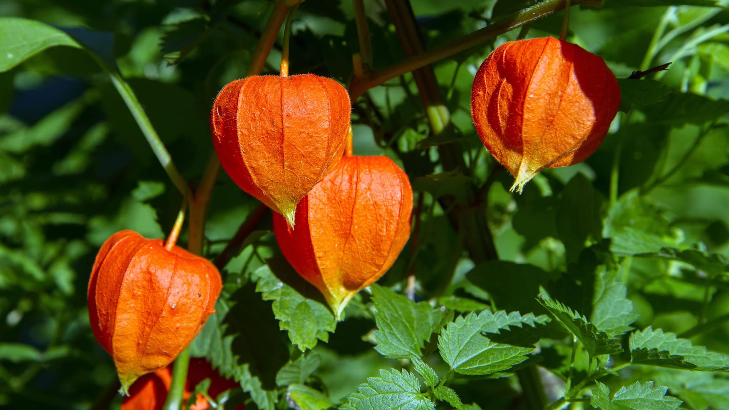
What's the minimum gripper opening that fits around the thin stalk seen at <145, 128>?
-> 4 millimeters
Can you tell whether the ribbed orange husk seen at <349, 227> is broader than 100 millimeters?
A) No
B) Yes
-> A
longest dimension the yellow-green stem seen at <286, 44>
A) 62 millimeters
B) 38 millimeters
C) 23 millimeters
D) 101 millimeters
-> C
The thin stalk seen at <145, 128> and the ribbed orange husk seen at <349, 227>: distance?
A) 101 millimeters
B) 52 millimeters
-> A
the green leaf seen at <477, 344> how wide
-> 20 millimeters
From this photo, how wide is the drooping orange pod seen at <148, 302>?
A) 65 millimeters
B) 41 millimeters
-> B
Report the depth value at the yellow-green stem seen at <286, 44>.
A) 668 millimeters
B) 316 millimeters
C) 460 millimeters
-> B
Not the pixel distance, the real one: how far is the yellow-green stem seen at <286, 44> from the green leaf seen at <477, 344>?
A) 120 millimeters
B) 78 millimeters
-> A
